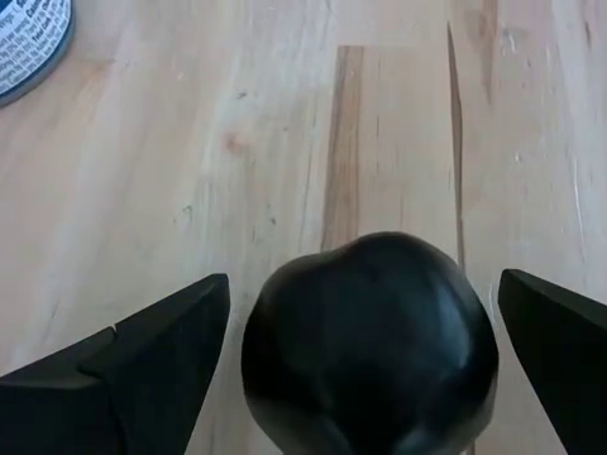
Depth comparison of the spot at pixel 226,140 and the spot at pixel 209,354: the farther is the spot at pixel 226,140.
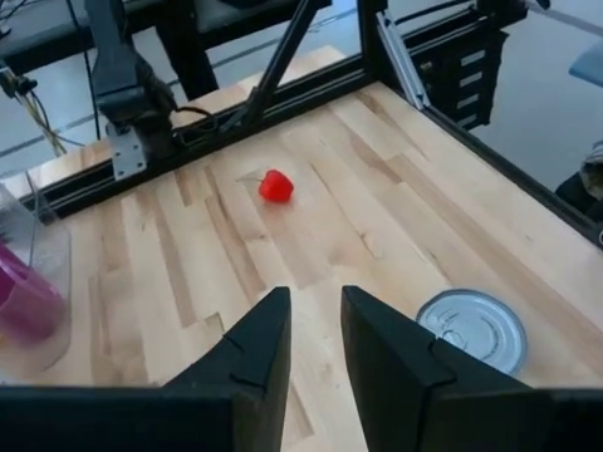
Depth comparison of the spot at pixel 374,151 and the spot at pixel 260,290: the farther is the spot at pixel 374,151.
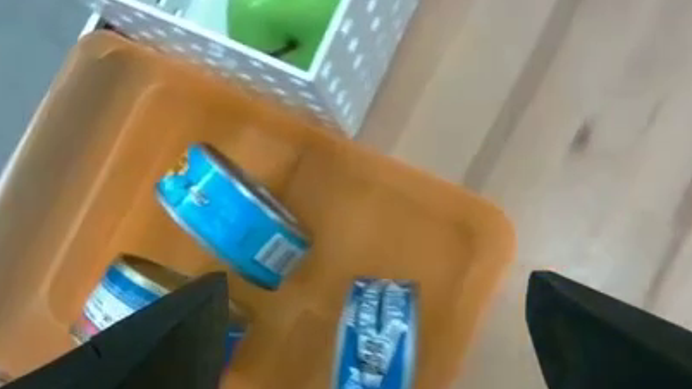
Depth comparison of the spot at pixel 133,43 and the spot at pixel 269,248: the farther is the spot at pixel 133,43.
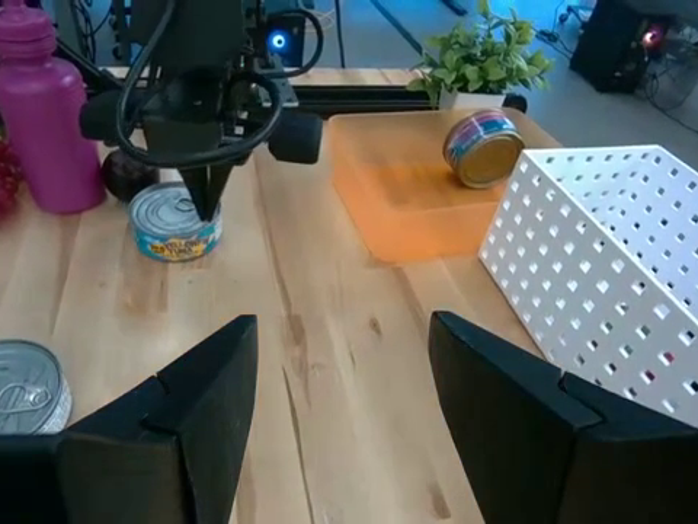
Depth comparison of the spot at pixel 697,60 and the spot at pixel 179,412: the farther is the spot at pixel 697,60.
